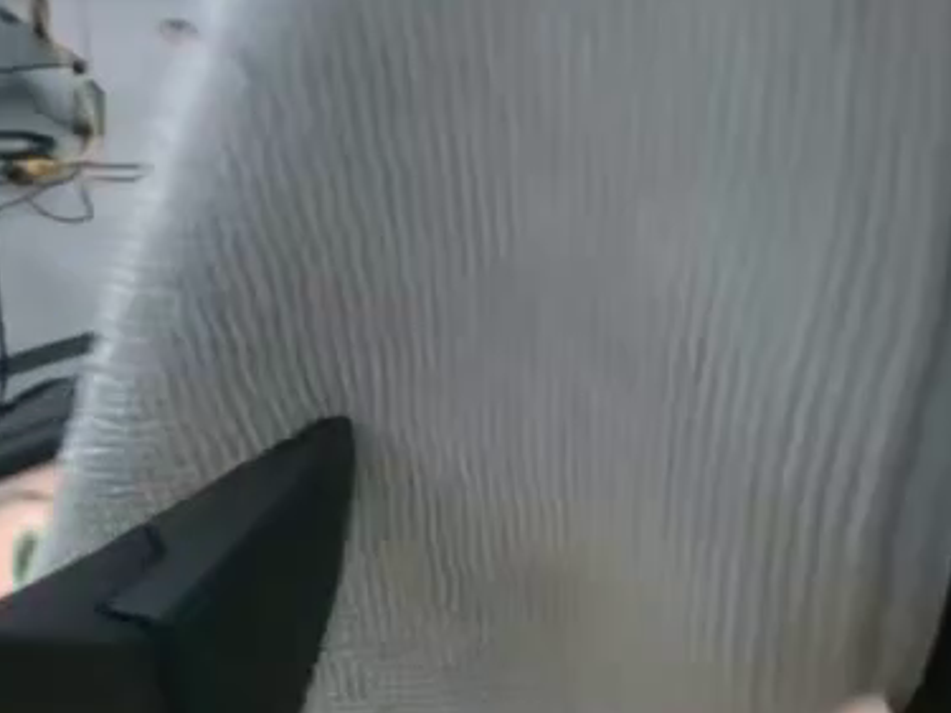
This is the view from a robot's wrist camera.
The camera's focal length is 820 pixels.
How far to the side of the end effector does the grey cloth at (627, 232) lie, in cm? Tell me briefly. Roughly 0.3 centimetres to the right for the grey cloth at (627, 232).
